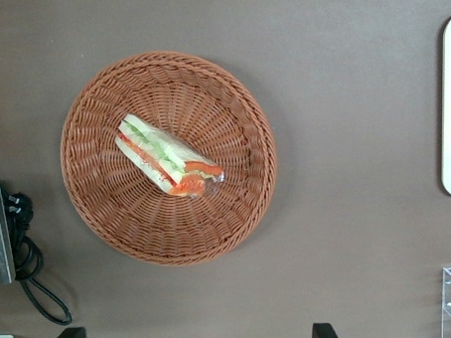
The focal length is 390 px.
<question>Which gripper side, left or right, should face away from the sandwich for a sideways push, as the camera sees it?</question>
<answer>right</answer>
<question>To line up the gripper with the sandwich, which way, right or left, should the sandwich be moved in the camera's view?</question>
<answer>right</answer>
